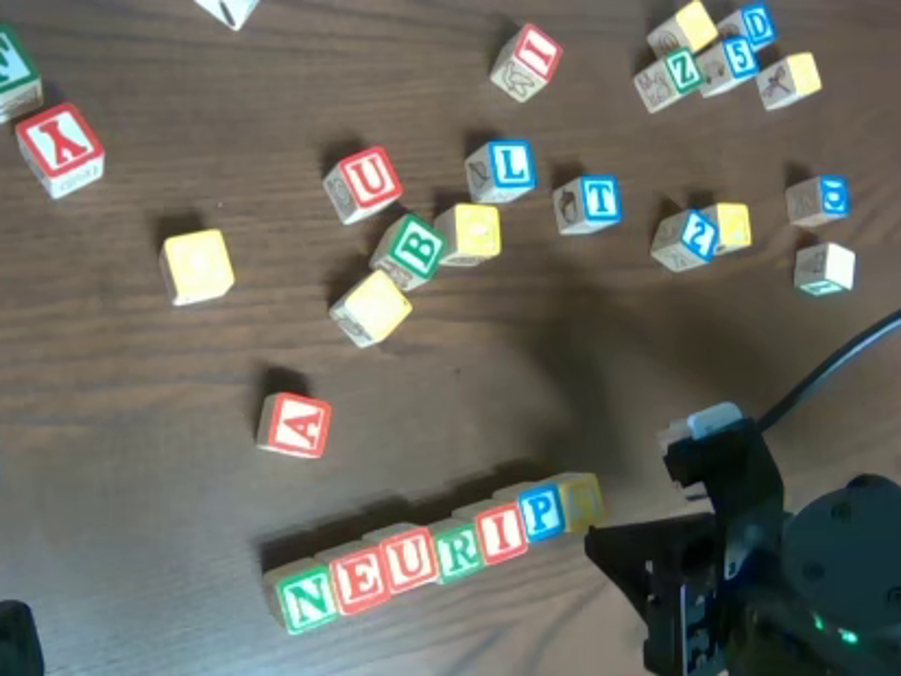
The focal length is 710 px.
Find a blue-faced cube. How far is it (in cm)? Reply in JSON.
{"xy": [500, 173], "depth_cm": 43.6}
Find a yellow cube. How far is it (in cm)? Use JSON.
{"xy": [195, 264], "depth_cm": 36.5}
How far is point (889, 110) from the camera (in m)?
0.635
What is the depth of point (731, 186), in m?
0.553
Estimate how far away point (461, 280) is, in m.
0.456
